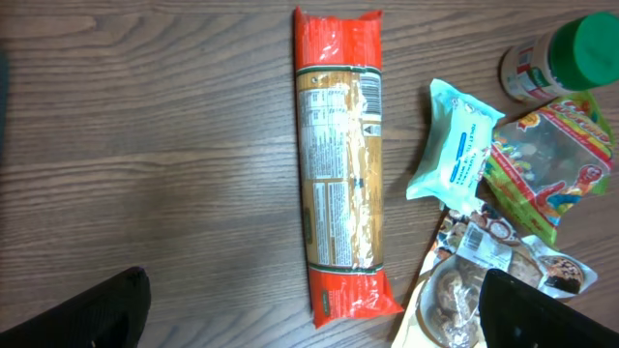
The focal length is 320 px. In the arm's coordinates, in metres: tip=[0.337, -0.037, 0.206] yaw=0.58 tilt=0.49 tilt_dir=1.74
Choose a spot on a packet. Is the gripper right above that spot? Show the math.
Packet: at (446, 179)
Going straight down, the gripper lands at: (262, 207)
Error right in the image ≈ 0.166 m
Error up in the image ≈ 0.030 m
Image right, in the arm's axes = (cos(yaw), sin(yaw)) = (cos(0.58), sin(0.58)) = (0.836, 0.548)
Image up, in the arm's axes = (-sin(yaw), cos(yaw)) = (-0.548, 0.836)
Move = error right × image right + error up × image up = 0.166 × (0.836, 0.548) + 0.030 × (-0.548, 0.836) = (0.122, 0.116) m
Goal = tip + move = (0.337, -0.037) + (0.122, 0.116) = (0.459, 0.079) m
Length of the move = √(0.122² + 0.116²) = 0.168 m
Lined up (within 0.02 m)? 0.168 ≥ 0.02, so no
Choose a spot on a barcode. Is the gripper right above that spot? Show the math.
Barcode: at (370, 80)
Going straight down, the gripper lands at: (262, 207)
Error right in the image ≈ 0.095 m
Error up in the image ≈ 0.119 m
Image right, in the arm's axes = (cos(yaw), sin(yaw)) = (cos(0.58), sin(0.58)) = (0.836, 0.548)
Image up, in the arm's axes = (-sin(yaw), cos(yaw)) = (-0.548, 0.836)
Move = error right × image right + error up × image up = 0.095 × (0.836, 0.548) + 0.119 × (-0.548, 0.836) = (0.014, 0.152) m
Goal = tip + move = (0.337, -0.037) + (0.014, 0.152) = (0.351, 0.115) m
Length of the move = √(0.014² + 0.152²) = 0.153 m
Lined up (within 0.02 m)? 0.153 ≥ 0.02, so no
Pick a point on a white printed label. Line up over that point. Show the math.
White printed label: at (482, 250)
Going straight down, the gripper lands at: (262, 207)
Error right in the image ≈ 0.224 m
Error up in the image ≈ -0.045 m
Image right, in the arm's axes = (cos(yaw), sin(yaw)) = (cos(0.58), sin(0.58)) = (0.836, 0.548)
Image up, in the arm's axes = (-sin(yaw), cos(yaw)) = (-0.548, 0.836)
Move = error right × image right + error up × image up = 0.224 × (0.836, 0.548) + (-0.045) × (-0.548, 0.836) = (0.212, 0.085) m
Goal = tip + move = (0.337, -0.037) + (0.212, 0.085) = (0.549, 0.048) m
Length of the move = √(0.212² + 0.085²) = 0.228 m
Lined up before moving (within 0.02 m)? 0.228 ≥ 0.02, so no
